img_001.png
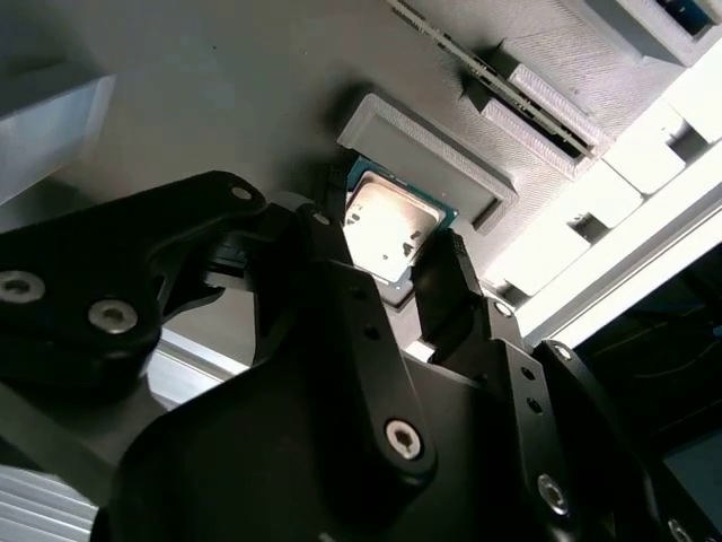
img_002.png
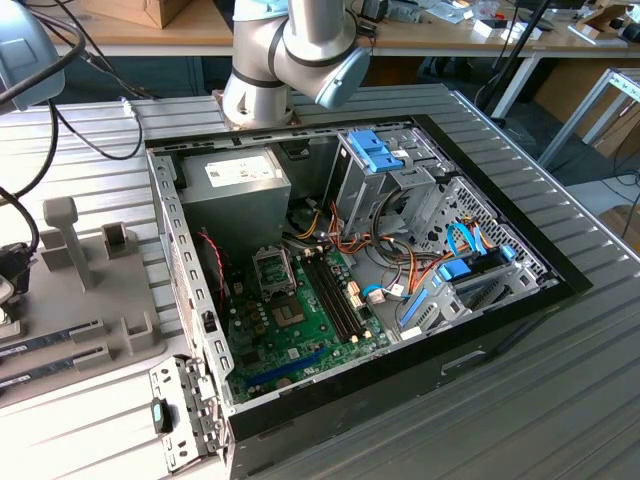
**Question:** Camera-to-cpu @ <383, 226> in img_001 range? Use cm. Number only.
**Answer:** 14.7

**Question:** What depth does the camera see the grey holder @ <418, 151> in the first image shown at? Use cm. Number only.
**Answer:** 13.7

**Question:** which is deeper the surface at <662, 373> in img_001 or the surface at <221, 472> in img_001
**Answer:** surface at <662, 373> in img_001

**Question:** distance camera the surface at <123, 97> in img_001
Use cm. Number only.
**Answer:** 14.1

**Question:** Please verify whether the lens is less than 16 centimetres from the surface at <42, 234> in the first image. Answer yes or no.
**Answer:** Yes

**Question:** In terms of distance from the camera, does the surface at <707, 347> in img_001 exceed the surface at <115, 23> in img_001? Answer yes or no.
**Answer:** Yes

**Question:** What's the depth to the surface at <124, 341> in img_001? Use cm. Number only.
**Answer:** 6.5

